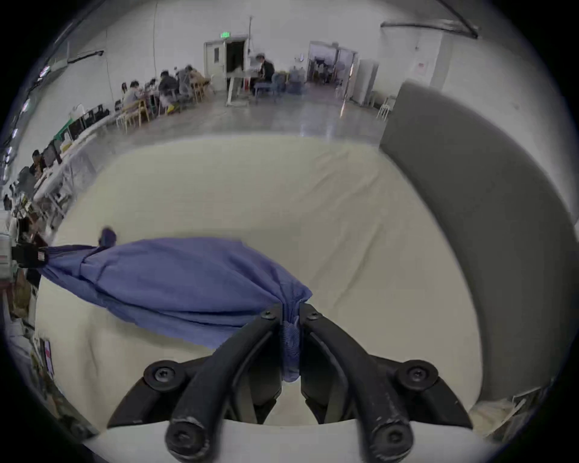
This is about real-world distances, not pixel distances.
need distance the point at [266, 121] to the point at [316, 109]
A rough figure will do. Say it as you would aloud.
One hundred seventy-three centimetres
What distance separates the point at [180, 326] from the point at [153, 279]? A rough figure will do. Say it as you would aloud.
Twelve centimetres
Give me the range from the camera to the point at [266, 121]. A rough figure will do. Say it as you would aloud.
Two hundred thirty-five centimetres
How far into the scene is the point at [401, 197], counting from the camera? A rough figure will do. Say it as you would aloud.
Sixty-one centimetres
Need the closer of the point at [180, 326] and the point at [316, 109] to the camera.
The point at [180, 326]
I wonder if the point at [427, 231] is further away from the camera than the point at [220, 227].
Yes
